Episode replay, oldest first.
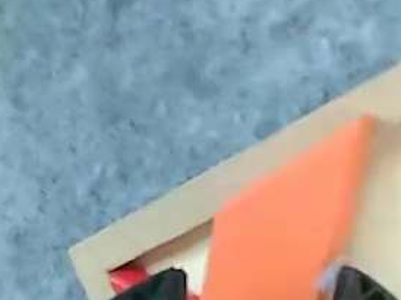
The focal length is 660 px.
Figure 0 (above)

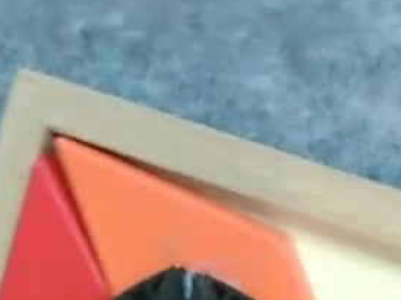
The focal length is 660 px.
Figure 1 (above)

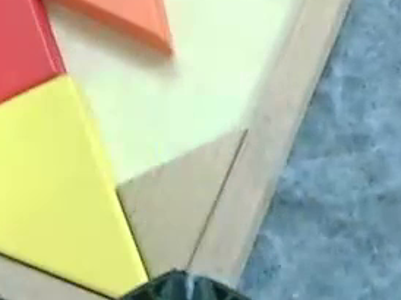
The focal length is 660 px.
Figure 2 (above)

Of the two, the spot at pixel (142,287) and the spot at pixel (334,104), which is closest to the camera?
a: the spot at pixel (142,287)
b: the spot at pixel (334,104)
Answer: a: the spot at pixel (142,287)
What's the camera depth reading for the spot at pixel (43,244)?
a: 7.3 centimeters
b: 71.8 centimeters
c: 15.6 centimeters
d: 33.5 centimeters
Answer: c: 15.6 centimeters
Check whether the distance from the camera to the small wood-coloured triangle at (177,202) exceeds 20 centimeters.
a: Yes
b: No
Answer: b: No
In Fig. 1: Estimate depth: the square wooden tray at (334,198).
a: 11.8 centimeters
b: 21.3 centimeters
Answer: a: 11.8 centimeters
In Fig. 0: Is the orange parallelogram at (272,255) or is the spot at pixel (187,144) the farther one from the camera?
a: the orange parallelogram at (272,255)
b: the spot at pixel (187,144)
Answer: b: the spot at pixel (187,144)
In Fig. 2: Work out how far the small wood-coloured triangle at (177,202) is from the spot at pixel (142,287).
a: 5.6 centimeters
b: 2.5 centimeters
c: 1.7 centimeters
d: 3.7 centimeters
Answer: d: 3.7 centimeters
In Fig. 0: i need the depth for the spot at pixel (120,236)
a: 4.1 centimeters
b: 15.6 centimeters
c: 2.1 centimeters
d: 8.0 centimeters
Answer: b: 15.6 centimeters
